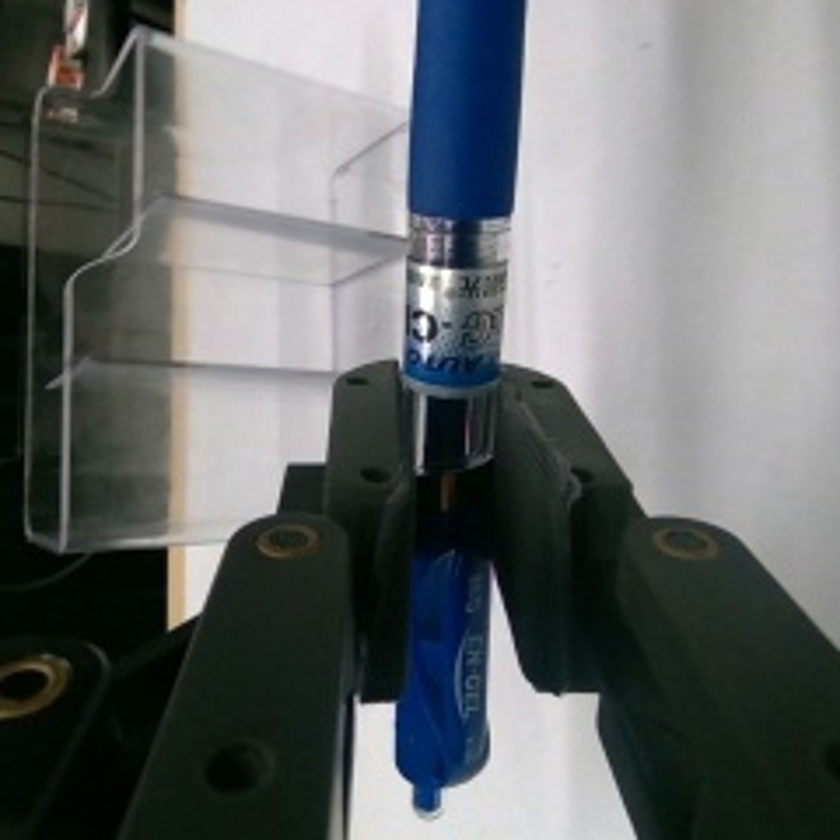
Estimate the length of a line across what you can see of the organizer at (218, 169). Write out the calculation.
Actual size: about 12.4 cm
Edge pixels: (211, 539), (220, 53)
Size in the image = sqrt((220 - 211)^2 + (539 - 53)^2) = 486 px
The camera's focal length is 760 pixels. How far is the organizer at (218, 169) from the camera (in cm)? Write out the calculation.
Depth = focal length * actual size / size in the image = 760 * 12.4 / 486 = 19.4 cm
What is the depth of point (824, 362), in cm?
13.1
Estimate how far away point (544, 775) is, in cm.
18.3
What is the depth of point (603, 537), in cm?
7.8
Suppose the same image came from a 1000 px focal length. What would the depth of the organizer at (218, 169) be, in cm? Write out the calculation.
Depth = focal length * actual size / size in the image = 1000 * 12.4 / 486 = 25.5 cm
